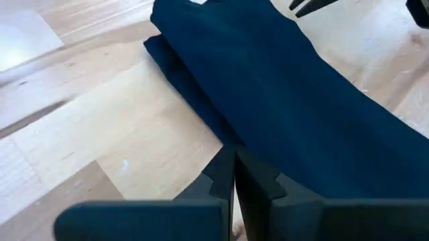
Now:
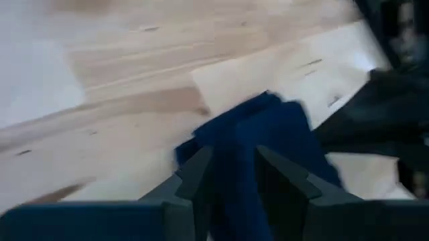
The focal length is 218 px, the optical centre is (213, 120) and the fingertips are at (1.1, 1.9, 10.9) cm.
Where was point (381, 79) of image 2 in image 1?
out of view
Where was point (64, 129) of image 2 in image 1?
[49, 64]
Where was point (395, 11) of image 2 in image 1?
out of view
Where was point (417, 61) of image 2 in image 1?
out of view
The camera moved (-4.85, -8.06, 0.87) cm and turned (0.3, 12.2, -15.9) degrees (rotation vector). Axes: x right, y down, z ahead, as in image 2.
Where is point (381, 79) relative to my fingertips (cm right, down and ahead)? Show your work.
Match in image 1: out of view, so can't triangulate
Depth by eye ≈ 17.6 cm
Right of the camera ≈ 13.7 cm
Down from the camera ≈ -3.4 cm
From the fingertips = (right, down, depth) − fingertips = (13.7, -3.4, 17.6) − (1.1, 1.9, 10.9) = (12.6, -5.3, 6.7) cm
Between the fingers? no
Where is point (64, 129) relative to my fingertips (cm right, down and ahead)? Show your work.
Match in image 1: (49, 64)
Lens distortion: small
Corrected for the turn = (49, 64) rotated by (-0.3, -12.2, 15.9) degrees = (-9, -5)
Shift in y = -5 − 129 = -134 px
Pixels from centre = -5 − 120 = -125 px
Depth = (focal length × move down − pixels from centre × move ahead) ÷ shift = (218 × (-8.06) − (-125) × 0.87) ÷ (-134) = (-1757.08 − (-108.75)) ÷ (-134) = -1648.33 ÷ (-134) = 12.3 cm
Right of the camera = (x − centre x) × depth ÷ focal length = (64 − 213) × 12.3 ÷ 218 = -8.4 cm
Down from the camera = (y − centre y) × depth ÷ focal length = (129 − 120) × 12.3 ÷ 218 = 0.5 cm
From the fingertips = (right, down, depth) − fingertips = (-8.4, 0.5, 12.3) − (1.1, 1.9, 10.9) = (-9.5, -1.4, 1.4) cm
Between the fingers? no
